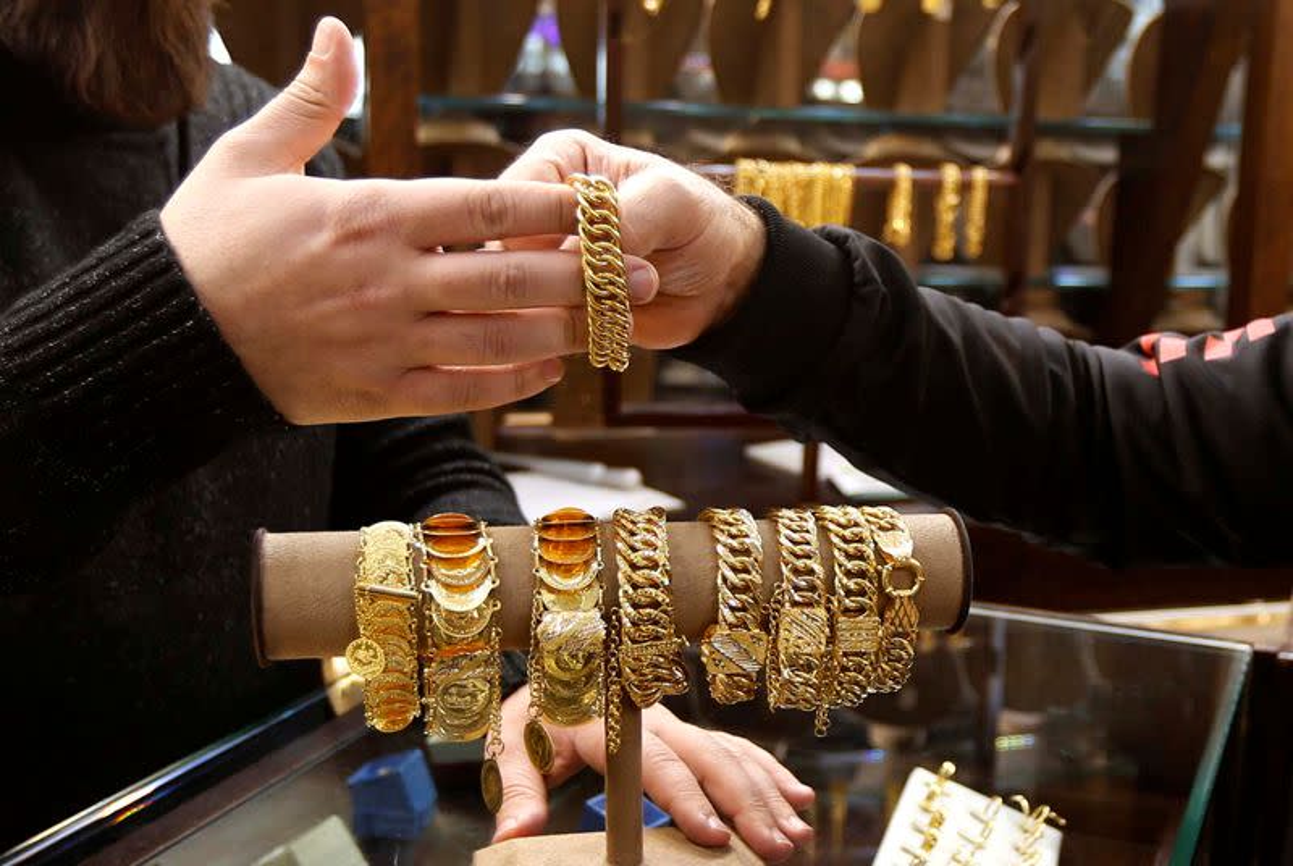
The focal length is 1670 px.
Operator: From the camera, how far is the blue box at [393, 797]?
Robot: Depth: 712 millimeters.
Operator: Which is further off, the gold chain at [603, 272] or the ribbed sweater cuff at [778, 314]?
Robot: The ribbed sweater cuff, I'd say.
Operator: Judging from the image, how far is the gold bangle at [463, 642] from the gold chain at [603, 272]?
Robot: The distance is about 147 millimeters.
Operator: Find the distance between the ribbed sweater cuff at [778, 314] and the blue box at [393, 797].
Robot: ~273 millimeters
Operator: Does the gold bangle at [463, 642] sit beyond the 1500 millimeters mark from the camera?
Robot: No.
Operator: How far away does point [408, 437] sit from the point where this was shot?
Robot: Point [408, 437] sits about 955 millimeters away.
